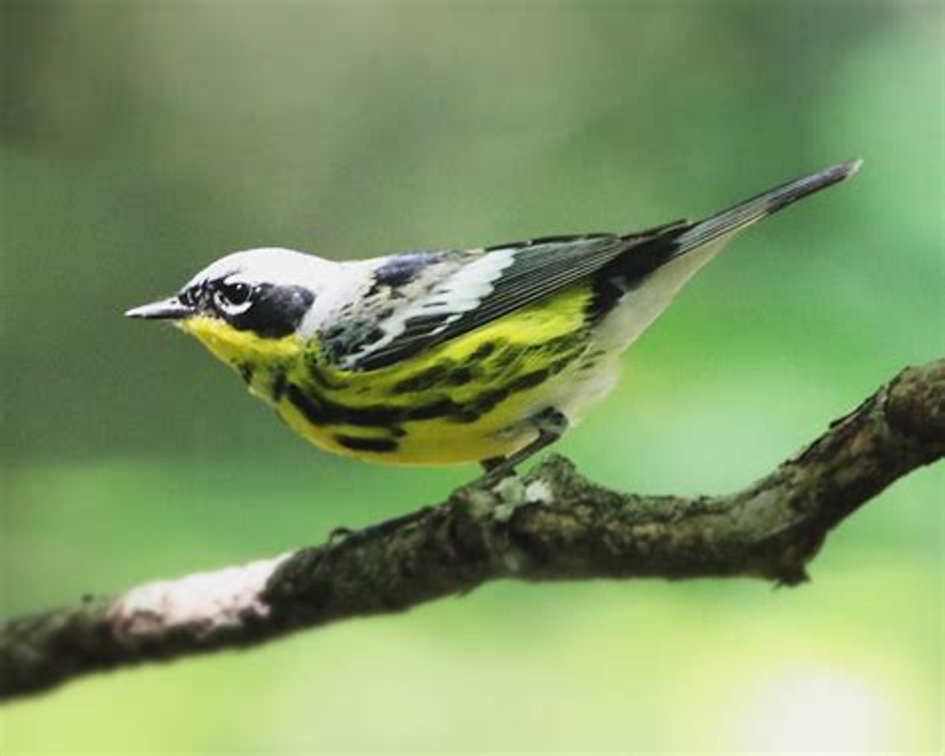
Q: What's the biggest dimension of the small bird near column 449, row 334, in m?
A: It's about 0.122 m long.
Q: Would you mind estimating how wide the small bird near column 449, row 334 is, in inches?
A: My estimate is 1.4 in.
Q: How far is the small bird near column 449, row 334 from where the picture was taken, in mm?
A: Somewhere near 335 mm.
